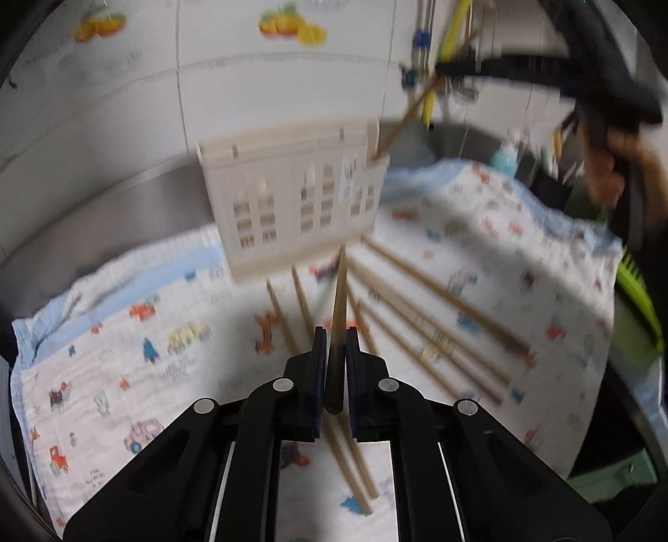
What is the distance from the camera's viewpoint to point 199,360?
199 millimetres

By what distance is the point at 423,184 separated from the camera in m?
0.468

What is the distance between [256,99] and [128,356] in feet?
1.100

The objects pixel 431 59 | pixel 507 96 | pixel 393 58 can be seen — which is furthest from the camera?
pixel 507 96

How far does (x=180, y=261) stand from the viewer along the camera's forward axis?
0.273m

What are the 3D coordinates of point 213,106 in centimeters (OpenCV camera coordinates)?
(-14.8, -19.7, 23.9)

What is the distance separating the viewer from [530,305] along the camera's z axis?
0.268 m

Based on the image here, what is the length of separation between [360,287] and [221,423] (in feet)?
0.723

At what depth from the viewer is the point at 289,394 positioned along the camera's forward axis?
74 millimetres

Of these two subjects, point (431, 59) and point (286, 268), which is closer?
point (286, 268)

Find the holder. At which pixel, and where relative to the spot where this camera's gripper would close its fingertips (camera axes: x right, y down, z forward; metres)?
[292,195], offset (-0.040, -0.101, 0.091)

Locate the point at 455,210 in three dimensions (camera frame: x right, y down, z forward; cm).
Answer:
(20.8, -10.4, 40.8)

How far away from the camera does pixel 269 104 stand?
28.1 centimetres

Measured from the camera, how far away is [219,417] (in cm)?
6.4

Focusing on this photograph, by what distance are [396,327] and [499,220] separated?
32.7cm

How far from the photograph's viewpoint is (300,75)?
0.275m

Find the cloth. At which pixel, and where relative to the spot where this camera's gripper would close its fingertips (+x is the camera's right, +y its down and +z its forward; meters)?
(125,355), offset (-0.215, 0.052, 0.054)

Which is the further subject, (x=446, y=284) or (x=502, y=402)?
(x=446, y=284)

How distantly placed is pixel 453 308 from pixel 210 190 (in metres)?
0.265

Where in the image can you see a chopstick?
[339, 292]
